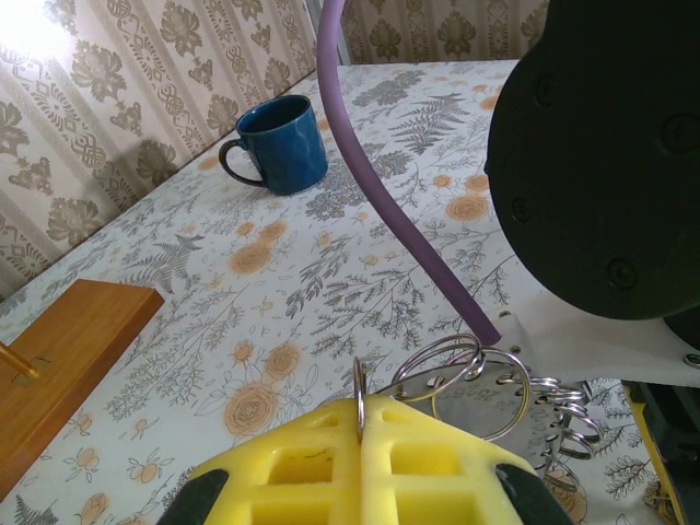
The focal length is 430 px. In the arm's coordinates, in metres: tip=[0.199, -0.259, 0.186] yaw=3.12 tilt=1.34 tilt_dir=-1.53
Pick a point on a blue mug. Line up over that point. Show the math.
Blue mug: pixel (280, 137)
Going straight down, the gripper lands: below the picture
Error right in the picture ≈ -0.101 m
Error up in the picture ≈ 0.378 m
Picture right, in the arm's axes = (cos(yaw), sin(yaw)) = (cos(3.12), sin(3.12)) = (-1.000, 0.022)
Picture up, in the arm's axes = (-sin(yaw), cos(yaw)) = (-0.022, -1.000)
Move = error right × picture right + error up × picture up = -0.101 × (-1.000, 0.022) + 0.378 × (-0.022, -1.000) = (0.093, -0.380) m
Goal = tip + move = (0.199, -0.259) + (0.093, -0.380) = (0.292, -0.639) m
Length of the move = √(0.093² + (-0.380)²) = 0.391 m
Already lined up (within 0.02 m)? 0.391 ≥ 0.02, so no
